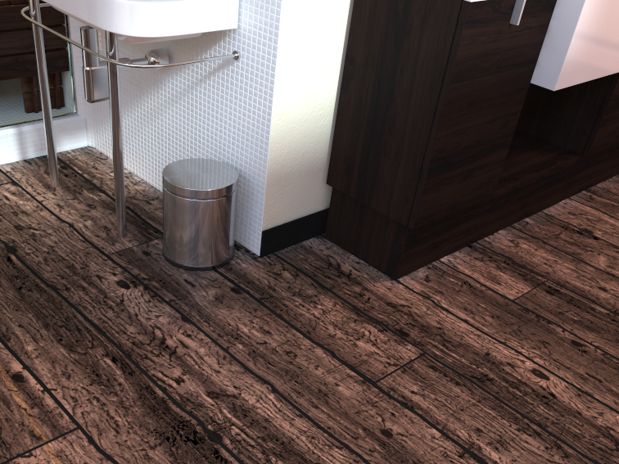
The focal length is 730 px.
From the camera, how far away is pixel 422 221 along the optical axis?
211cm

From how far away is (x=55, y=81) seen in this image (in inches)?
105

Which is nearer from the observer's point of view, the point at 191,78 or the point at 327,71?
the point at 327,71

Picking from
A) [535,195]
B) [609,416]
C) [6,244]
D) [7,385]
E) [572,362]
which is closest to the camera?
[7,385]

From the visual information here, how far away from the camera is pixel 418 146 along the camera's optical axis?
6.51 feet

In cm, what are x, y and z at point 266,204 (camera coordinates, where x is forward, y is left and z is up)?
(218, 13, 8)

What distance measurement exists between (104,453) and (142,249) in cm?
83

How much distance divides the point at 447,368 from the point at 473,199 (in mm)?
612

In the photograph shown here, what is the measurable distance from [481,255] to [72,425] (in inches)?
56.0

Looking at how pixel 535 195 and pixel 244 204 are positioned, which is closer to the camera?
pixel 244 204

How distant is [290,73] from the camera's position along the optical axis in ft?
6.52

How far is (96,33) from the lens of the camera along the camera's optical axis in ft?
6.78

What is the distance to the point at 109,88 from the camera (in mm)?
1958

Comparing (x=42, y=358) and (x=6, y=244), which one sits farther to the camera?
(x=6, y=244)

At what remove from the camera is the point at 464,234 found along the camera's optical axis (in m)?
2.41

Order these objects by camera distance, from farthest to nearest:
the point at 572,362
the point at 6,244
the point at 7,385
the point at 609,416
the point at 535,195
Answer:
the point at 535,195 → the point at 6,244 → the point at 572,362 → the point at 609,416 → the point at 7,385

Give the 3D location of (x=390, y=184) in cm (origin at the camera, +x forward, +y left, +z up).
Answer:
(211, -23, 14)

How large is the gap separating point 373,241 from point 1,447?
120cm

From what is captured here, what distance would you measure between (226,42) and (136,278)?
719mm

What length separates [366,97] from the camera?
207 centimetres

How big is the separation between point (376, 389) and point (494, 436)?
31 centimetres

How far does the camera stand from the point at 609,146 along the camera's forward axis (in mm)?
2849

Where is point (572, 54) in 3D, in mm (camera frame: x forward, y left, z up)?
(2063, -740, 498)
